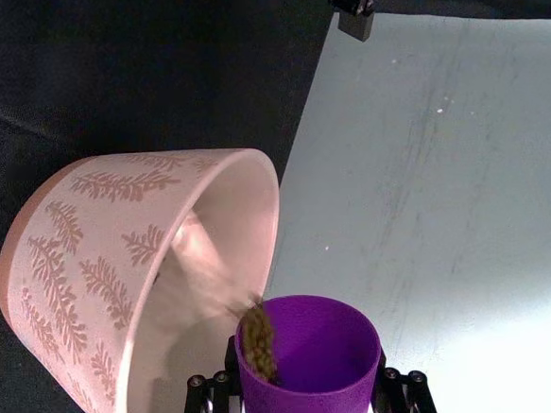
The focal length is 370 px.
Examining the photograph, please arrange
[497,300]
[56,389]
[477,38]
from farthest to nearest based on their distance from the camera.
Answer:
[477,38]
[497,300]
[56,389]

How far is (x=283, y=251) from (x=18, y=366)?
0.612 meters

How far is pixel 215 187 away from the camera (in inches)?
7.99

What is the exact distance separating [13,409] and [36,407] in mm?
15

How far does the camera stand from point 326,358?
0.163 metres

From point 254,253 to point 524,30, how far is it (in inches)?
31.40

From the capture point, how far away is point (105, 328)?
0.108 meters

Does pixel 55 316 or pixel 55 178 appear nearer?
pixel 55 316

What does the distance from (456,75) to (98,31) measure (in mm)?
751

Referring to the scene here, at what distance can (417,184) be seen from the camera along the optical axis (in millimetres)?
722

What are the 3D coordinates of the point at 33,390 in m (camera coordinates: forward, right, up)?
(0.181, -0.119, -0.091)

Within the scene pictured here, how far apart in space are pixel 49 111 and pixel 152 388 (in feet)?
0.443

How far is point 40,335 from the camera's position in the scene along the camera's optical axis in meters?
0.129

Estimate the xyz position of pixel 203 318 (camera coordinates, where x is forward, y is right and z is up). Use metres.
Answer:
(0.221, -0.043, -0.067)

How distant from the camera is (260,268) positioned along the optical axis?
0.229 metres

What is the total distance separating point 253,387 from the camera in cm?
13.0

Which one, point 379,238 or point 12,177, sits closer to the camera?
point 12,177

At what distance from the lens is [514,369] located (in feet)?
2.082

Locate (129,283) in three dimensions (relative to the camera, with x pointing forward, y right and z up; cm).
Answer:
(10.7, -4.2, -2.2)

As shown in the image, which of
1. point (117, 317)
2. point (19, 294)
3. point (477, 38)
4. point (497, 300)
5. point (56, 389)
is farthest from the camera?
point (477, 38)

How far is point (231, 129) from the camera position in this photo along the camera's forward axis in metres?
0.305

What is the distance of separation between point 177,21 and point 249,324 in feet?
0.547

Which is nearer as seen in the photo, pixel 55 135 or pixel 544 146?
pixel 55 135
